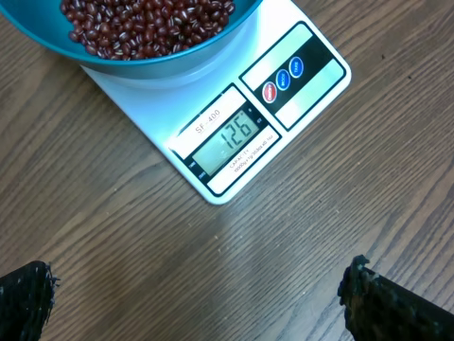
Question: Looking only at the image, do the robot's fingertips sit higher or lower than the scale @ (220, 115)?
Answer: In the image, the robot's fingertips appear lower than the scale @ (220, 115).

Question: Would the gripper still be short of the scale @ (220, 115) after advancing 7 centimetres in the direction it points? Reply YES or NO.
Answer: YES

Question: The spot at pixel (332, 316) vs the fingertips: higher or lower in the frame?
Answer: The spot at pixel (332, 316) is lower in the frame.

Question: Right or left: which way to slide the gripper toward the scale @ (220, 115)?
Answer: The answer is right.

